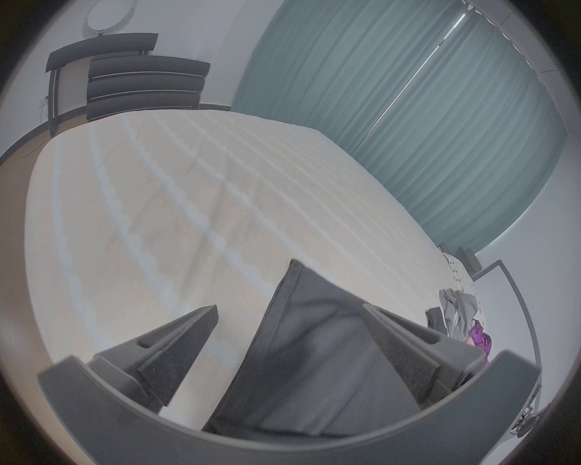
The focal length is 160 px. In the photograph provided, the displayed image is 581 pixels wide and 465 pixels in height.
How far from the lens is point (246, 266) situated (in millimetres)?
176

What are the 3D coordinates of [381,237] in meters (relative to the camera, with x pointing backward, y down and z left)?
(-0.416, 0.015, -0.266)

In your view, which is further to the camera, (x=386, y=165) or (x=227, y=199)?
(x=386, y=165)

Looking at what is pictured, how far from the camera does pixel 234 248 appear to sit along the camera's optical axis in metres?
0.182

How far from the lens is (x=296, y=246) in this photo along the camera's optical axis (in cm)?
23.4

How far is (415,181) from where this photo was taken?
1145 millimetres

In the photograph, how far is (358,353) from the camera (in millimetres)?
166

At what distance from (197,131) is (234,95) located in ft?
7.029

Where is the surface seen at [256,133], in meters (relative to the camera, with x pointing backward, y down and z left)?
(-0.438, -0.313, 0.105)

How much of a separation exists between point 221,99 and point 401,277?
249.3 cm

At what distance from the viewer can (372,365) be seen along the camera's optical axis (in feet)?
0.528

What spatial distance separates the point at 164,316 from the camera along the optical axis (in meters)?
0.104

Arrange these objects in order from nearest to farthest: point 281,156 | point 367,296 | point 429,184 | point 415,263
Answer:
point 367,296, point 281,156, point 415,263, point 429,184

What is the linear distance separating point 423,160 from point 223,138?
1.555 meters

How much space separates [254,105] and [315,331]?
88.11 inches

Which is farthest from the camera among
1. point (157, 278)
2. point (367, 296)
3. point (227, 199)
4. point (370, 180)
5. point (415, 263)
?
point (370, 180)

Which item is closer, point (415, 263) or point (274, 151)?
point (274, 151)

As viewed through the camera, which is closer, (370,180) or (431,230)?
(370,180)

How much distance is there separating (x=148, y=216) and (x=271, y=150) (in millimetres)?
355

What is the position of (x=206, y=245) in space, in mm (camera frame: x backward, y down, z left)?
(-164, 15, 94)

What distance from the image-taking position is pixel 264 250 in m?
0.201

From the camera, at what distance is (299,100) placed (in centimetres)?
131.8

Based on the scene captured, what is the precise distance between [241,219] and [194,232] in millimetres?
66
